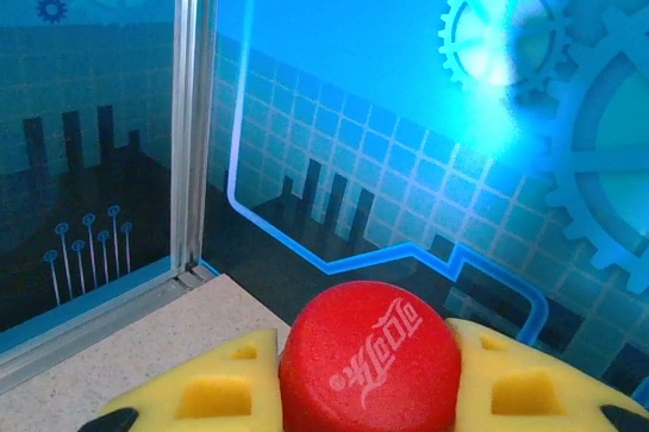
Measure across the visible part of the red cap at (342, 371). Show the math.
True size ≈ 3.0 cm
Edges: (279, 371), (460, 371)
Size in the image = 460 - 279 = 181 px
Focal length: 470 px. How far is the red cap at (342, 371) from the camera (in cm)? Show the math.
Distance = focal length × true size / size in the image = 470 × 3.0 / 181 = 7.8 cm
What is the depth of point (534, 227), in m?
0.467
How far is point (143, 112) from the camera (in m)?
0.659
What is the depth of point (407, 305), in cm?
8.3
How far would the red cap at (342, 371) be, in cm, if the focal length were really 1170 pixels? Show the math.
Distance = focal length × true size / size in the image = 1170 × 3.0 / 181 = 19.4 cm
